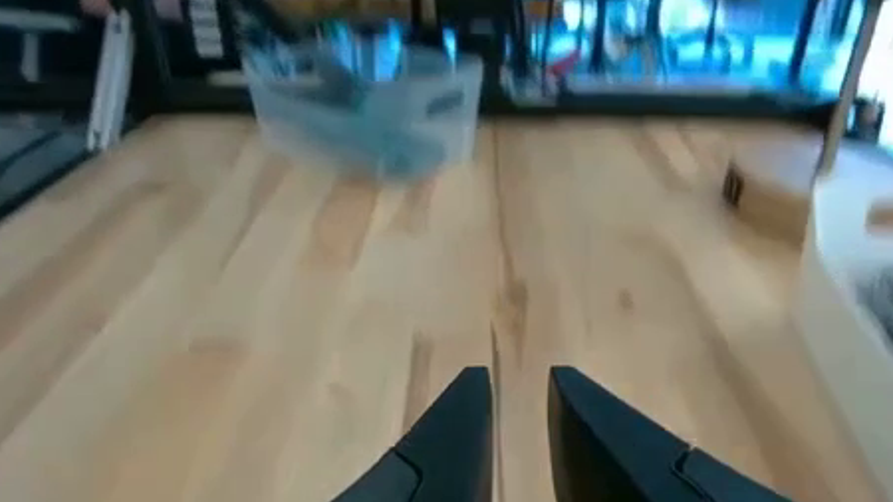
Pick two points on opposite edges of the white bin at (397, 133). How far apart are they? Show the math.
Real span ≈ 19.9 cm
Edges: (255, 110), (478, 115)
Apparent span = sqrt((478 - 255)^2 + (115 - 110)^2) = 223 px
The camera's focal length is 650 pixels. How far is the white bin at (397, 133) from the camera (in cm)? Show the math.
Depth = focal length * real span / apparent span = 650 * 19.9 / 223 = 58.0 cm
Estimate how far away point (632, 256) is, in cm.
44.4
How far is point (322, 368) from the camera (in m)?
0.336
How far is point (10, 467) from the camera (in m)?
0.274
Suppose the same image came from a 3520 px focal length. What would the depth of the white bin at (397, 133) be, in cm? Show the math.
Depth = focal length * real span / apparent span = 3520 * 19.9 / 223 = 314.1 cm
